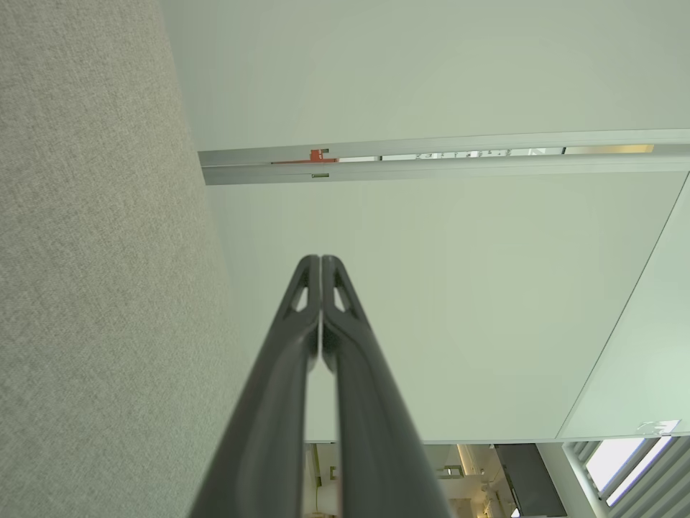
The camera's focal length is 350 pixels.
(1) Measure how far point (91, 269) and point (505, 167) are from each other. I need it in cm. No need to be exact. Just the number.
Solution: 73
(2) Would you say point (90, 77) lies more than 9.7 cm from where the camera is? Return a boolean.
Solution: true
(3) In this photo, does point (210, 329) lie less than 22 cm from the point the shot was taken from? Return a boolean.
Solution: false
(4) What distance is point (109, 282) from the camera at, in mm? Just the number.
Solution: 207
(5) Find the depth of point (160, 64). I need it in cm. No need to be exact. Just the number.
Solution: 28
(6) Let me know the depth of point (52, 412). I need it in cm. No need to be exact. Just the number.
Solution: 16
